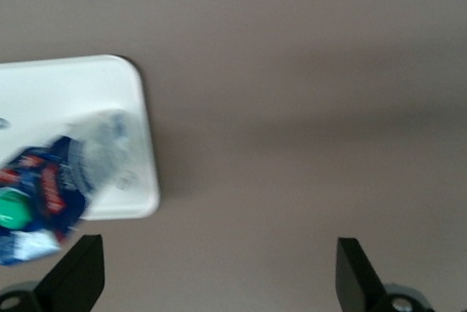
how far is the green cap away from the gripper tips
10.1 inches
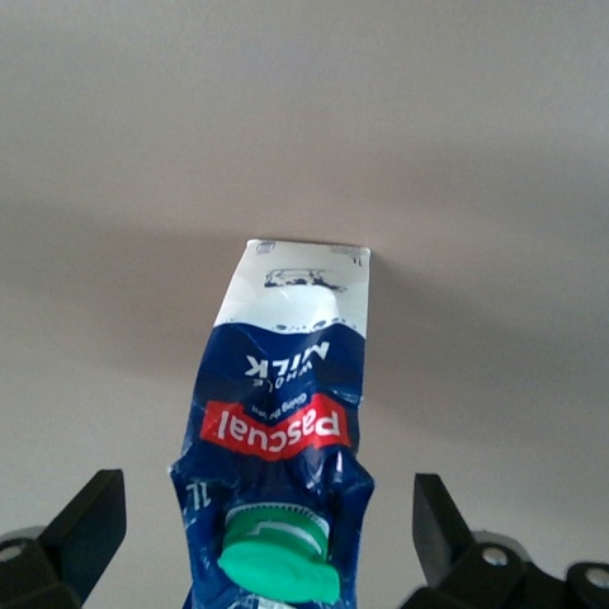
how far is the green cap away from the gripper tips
1.3 inches
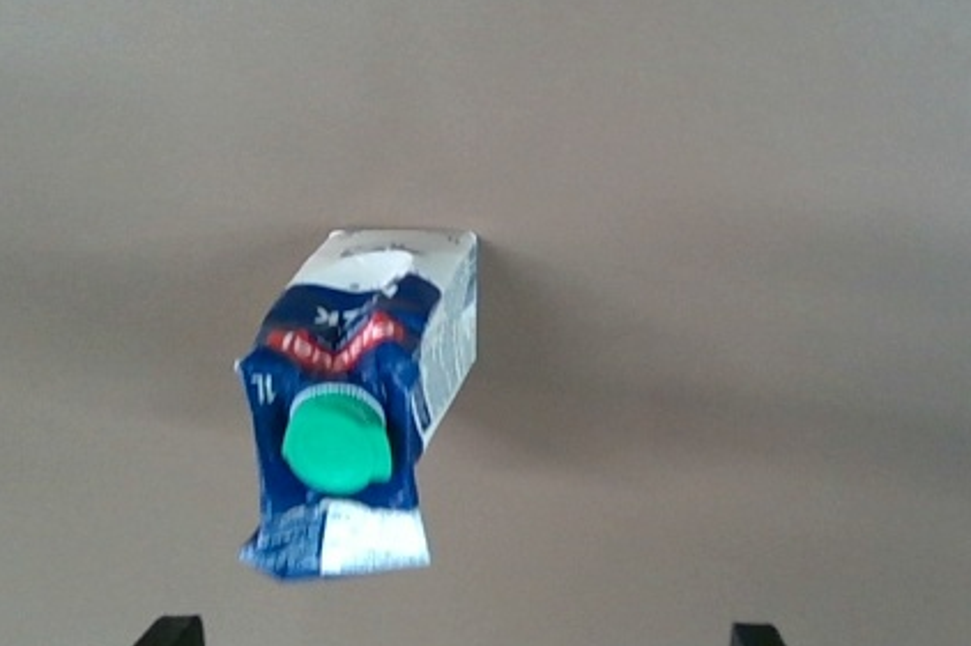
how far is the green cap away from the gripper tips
4.9 inches
